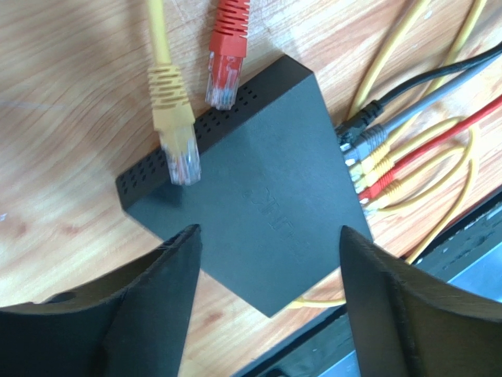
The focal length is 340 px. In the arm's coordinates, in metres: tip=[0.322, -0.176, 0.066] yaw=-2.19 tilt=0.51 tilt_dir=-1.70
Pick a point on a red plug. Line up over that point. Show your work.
Red plug: at (228, 46)
Going straight down, the gripper lands at: (244, 198)
Error right in the image ≈ -0.001 m
Error up in the image ≈ 0.070 m
Image right, in the arm's axes = (cos(yaw), sin(yaw)) = (cos(-2.19), sin(-2.19)) = (-0.580, -0.814)
Image up, in the arm's axes = (-sin(yaw), cos(yaw)) = (0.814, -0.580)
Move = error right × image right + error up × image up = -0.001 × (-0.580, -0.814) + 0.070 × (0.814, -0.580) = (0.058, -0.040) m
Goal = tip + move = (0.322, -0.176) + (0.058, -0.040) = (0.380, -0.216) m
Distance to move = √(0.058² + (-0.040)²) = 0.070 m
Lined up to begin with (within 0.02 m)? 0.070 ≥ 0.02, so no
